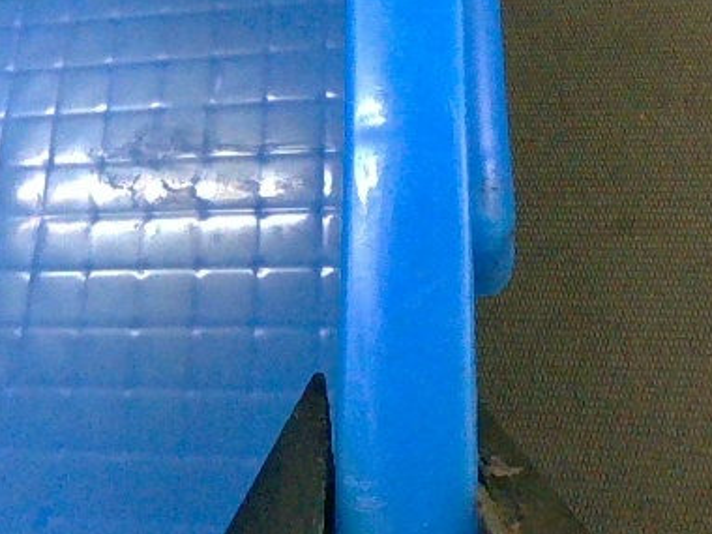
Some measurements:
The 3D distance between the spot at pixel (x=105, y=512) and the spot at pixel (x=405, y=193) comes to 19.7cm.
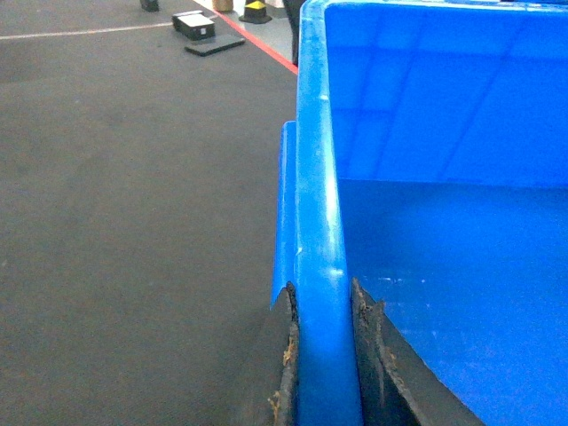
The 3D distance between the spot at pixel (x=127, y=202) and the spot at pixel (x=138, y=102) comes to 35.1cm.
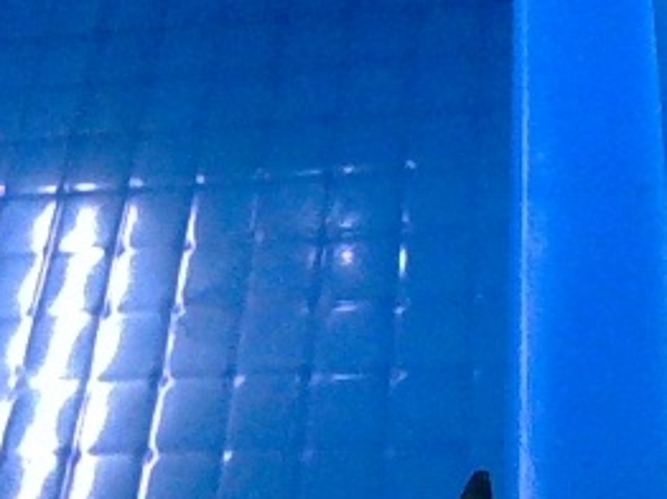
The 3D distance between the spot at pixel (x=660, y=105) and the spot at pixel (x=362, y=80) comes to 21.4cm.
